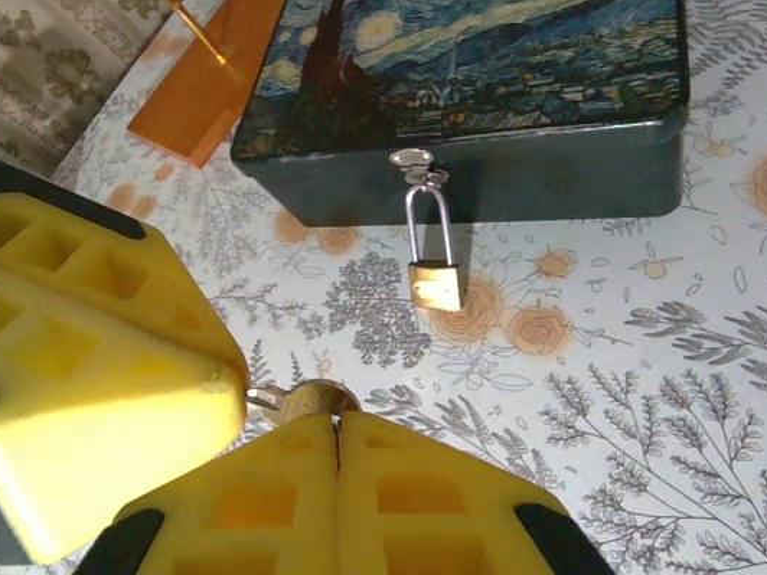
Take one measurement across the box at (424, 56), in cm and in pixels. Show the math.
Real span ≈ 24.2 cm
Endpoints: (263, 63), (685, 46)
Apparent span = sqrt((685 - 263)^2 + (63 - 46)^2) = 422 px
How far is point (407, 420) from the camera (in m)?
0.304
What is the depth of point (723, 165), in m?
0.289
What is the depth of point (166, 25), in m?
0.670
